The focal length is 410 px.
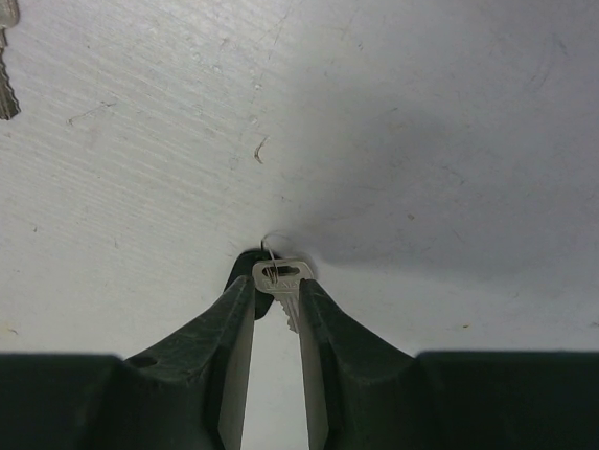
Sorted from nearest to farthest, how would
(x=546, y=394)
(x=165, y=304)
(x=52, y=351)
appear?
(x=546, y=394) → (x=165, y=304) → (x=52, y=351)

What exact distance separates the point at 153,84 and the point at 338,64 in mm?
55

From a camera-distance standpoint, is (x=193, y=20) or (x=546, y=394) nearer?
(x=546, y=394)

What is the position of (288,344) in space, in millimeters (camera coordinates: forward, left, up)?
(206, 6, -60)

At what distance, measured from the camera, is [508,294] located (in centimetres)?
15.6

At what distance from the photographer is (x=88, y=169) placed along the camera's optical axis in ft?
0.489

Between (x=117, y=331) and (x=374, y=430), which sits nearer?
(x=374, y=430)

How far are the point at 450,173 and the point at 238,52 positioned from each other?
2.79 inches

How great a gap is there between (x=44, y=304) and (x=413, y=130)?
21.4 cm

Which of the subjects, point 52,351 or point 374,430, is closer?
point 374,430

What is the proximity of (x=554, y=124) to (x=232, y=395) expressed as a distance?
0.106 meters

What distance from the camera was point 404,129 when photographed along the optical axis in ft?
0.391

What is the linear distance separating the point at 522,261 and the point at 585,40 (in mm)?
74

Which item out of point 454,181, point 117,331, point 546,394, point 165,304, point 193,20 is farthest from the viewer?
point 117,331

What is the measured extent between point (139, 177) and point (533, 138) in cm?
12.7

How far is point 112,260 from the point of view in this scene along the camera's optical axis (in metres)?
0.184

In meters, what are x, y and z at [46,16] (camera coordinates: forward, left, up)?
(0.113, 0.071, 0.059)

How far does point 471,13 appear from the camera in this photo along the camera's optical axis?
97 mm

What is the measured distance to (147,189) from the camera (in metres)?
0.151

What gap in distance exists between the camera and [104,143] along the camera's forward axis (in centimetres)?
14.0

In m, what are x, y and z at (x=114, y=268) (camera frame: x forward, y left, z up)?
(0.188, 0.086, -0.020)

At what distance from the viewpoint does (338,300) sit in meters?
0.176

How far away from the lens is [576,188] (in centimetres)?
12.3
